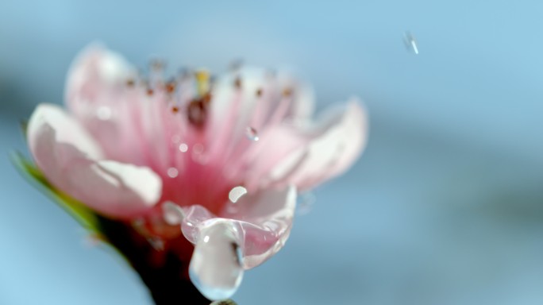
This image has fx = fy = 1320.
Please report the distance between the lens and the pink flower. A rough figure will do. Approx. 5 in.
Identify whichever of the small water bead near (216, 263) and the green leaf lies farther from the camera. The green leaf.
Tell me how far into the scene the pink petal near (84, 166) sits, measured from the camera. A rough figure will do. Approx. 4 in.
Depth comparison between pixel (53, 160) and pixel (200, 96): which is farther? Pixel (200, 96).
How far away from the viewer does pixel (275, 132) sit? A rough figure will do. Approx. 5 in.
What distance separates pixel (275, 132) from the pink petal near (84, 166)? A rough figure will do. Approx. 1 in.
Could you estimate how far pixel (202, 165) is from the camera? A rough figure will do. Approx. 5 in.
